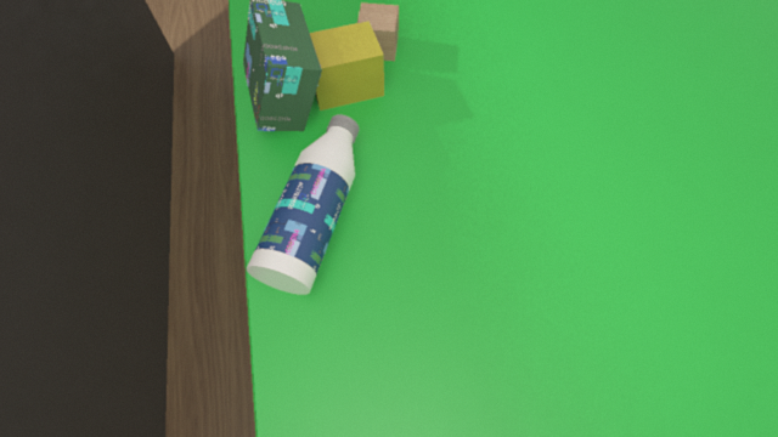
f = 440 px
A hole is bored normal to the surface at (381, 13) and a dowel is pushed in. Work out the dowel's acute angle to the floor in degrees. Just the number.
90

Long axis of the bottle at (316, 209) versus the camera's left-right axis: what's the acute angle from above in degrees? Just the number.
74

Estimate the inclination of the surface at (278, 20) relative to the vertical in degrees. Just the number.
69

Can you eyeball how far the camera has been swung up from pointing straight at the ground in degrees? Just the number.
28

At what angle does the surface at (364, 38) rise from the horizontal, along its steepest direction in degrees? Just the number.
0

